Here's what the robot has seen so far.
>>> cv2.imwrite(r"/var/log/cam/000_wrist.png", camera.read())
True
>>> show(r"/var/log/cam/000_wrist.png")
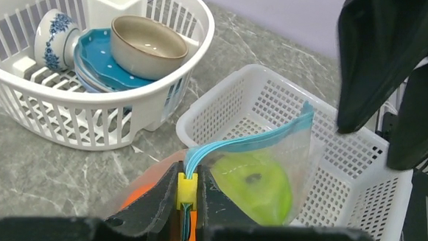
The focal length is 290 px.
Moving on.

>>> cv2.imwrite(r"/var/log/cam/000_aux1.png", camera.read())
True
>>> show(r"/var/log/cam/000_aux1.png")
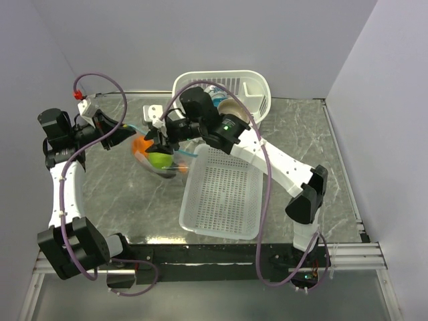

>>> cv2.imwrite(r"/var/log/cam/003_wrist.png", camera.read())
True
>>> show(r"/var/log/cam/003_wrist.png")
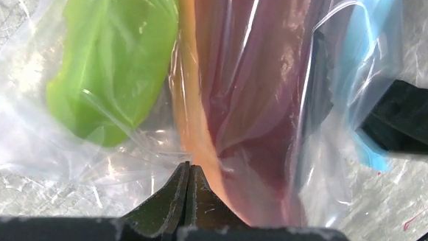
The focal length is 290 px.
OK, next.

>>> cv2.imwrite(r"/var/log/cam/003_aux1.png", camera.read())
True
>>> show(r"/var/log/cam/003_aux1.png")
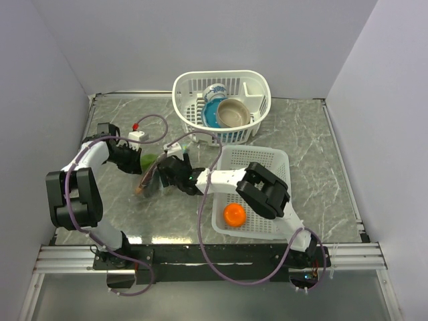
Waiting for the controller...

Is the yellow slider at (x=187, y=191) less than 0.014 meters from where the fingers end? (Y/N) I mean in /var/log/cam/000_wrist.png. N
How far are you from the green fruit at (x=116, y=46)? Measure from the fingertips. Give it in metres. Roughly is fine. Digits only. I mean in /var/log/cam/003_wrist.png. 0.08
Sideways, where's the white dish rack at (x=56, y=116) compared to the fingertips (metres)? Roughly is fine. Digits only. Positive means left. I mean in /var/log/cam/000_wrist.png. 0.20
